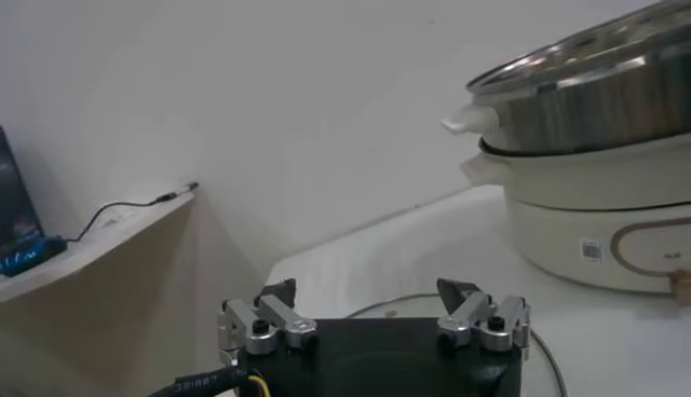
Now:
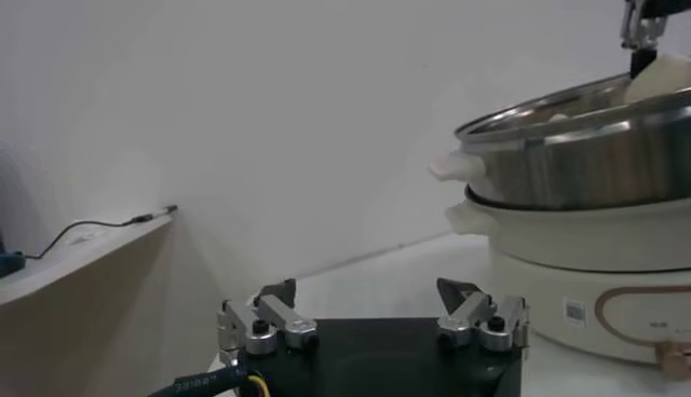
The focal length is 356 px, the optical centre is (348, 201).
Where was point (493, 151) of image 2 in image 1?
[506, 100]
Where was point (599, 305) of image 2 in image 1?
[615, 243]
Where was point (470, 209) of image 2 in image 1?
[485, 161]
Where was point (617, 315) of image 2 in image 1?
[632, 250]
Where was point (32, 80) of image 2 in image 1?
[46, 69]
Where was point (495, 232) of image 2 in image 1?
[510, 181]
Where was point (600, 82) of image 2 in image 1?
[615, 21]
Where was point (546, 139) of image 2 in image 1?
[559, 83]
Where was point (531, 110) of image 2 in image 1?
[544, 58]
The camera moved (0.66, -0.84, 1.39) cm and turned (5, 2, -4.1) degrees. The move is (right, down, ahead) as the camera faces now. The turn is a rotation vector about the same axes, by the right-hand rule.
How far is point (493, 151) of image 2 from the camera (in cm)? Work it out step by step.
Same point in image 1: (506, 100)
Lens distortion: small
With the camera's turn undone = (506, 100) rotated by (-5, -2, 4.1) degrees = (494, 145)
Parallax in y = 145 - 151 = -6 px, too small to triangulate
Estimated depth ≈ 31.4 cm
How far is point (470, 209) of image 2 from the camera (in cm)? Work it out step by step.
Same point in image 1: (485, 161)
Lens distortion: small
With the camera's turn undone = (485, 161) rotated by (-5, -2, 4.1) degrees = (472, 202)
Parallax in y = 202 - 209 = -7 px, too small to triangulate
Estimated depth ≈ 37.9 cm
